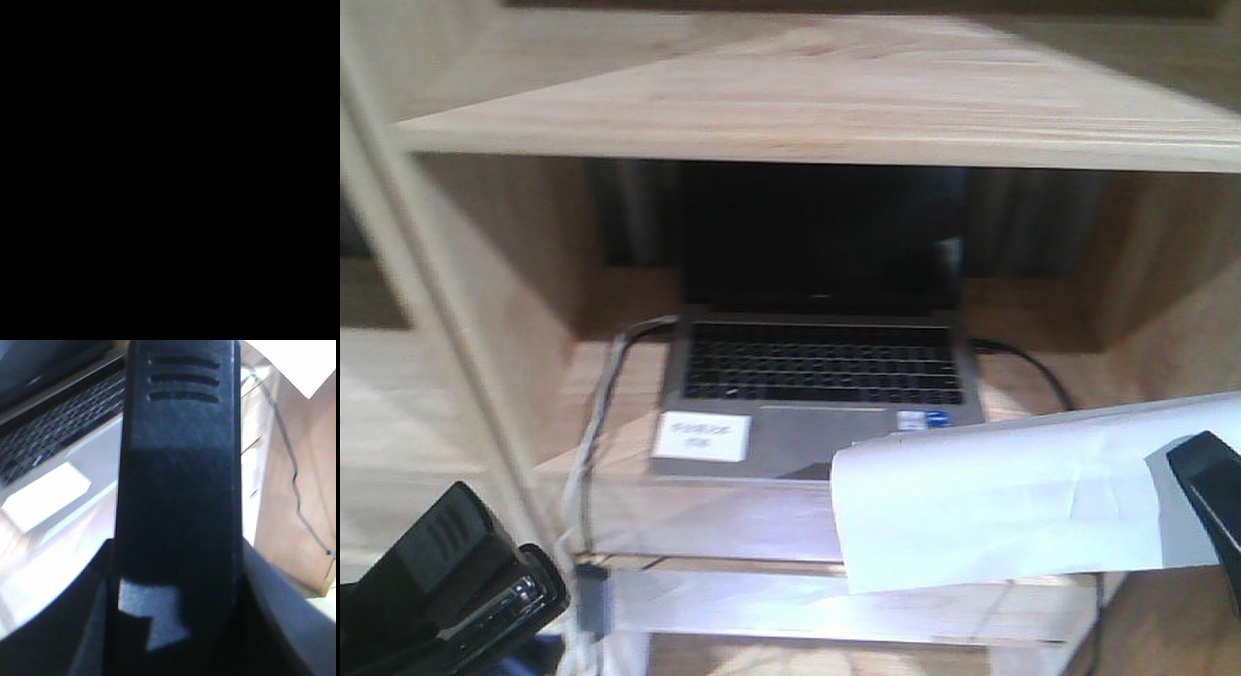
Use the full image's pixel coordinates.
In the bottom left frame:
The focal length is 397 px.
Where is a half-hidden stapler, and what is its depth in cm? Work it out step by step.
Position in the image: (180, 483)
Edges: (117, 502), (240, 502)
Span in the image = 240 − 117 = 123 px
True span ≈ 3.0 cm
Depth = focal length × true span / span in the image = 397 × 3.0 / 123 = 9.7 cm
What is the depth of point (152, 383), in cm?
10.6
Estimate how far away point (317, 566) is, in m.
1.142
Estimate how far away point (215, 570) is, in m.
0.088
